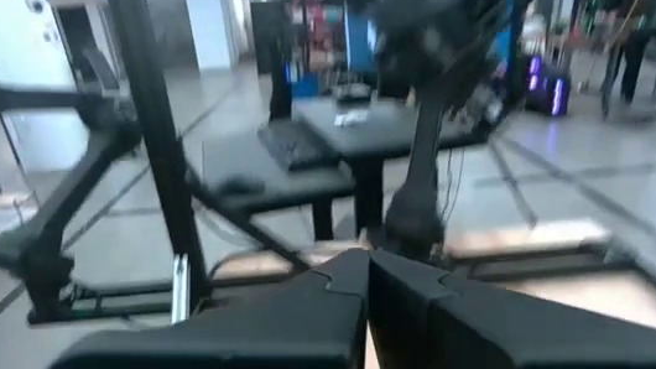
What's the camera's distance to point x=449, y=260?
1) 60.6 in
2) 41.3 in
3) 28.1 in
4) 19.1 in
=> 3
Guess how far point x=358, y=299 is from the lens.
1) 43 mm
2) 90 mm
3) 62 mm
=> 3
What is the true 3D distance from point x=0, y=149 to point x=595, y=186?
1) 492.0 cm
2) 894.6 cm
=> 1
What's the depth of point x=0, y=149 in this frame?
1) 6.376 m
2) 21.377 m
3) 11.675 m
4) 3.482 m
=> 4
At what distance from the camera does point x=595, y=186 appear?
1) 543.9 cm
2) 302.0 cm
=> 2
